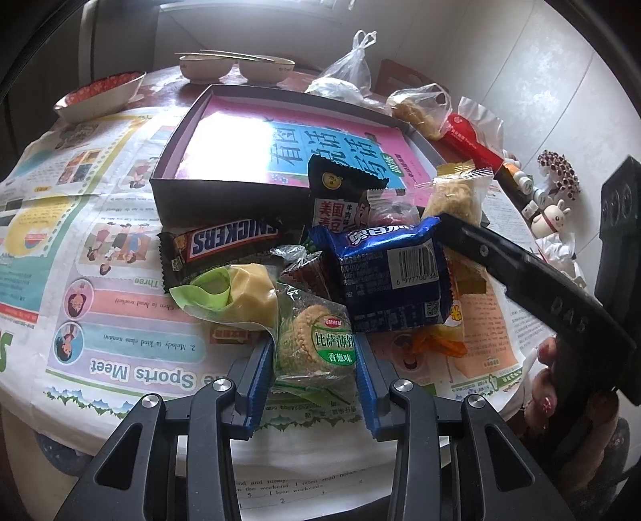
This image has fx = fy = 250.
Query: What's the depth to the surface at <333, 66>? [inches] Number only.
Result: 15.8
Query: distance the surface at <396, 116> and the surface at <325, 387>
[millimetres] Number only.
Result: 520
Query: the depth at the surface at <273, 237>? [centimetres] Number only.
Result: 14.7
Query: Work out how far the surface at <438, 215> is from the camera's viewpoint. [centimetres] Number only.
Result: 14.2
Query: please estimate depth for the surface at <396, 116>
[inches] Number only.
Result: 16.6
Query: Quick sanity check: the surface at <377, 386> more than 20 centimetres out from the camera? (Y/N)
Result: N
